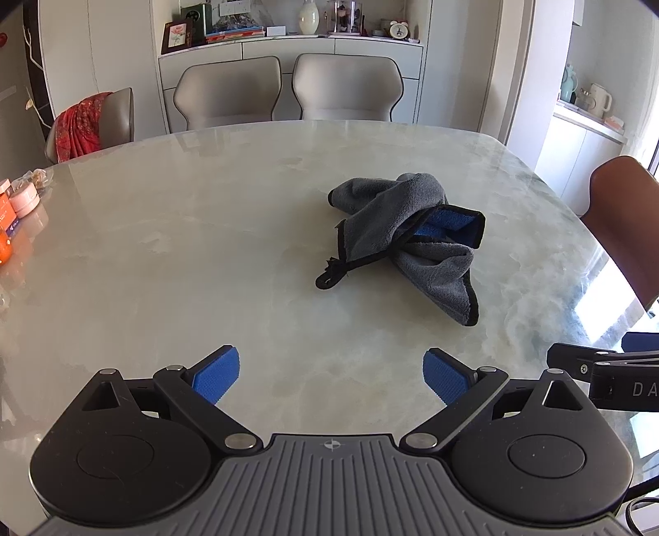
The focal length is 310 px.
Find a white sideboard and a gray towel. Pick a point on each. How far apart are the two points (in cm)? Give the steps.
White sideboard: pixel (287, 49), depth ≈ 107.1 cm
Gray towel: pixel (403, 220), depth ≈ 31.3 cm
Difference in the image plane ≈ 99.6 cm
Depth difference = 107.1 − 31.3 = 75.8 cm
Straight-line distance = √(difference in the image plane² + depth difference²) = √(99.6² + 75.8²) = 125.2 cm
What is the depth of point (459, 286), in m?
0.288
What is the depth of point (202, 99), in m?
1.016
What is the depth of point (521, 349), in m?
0.267
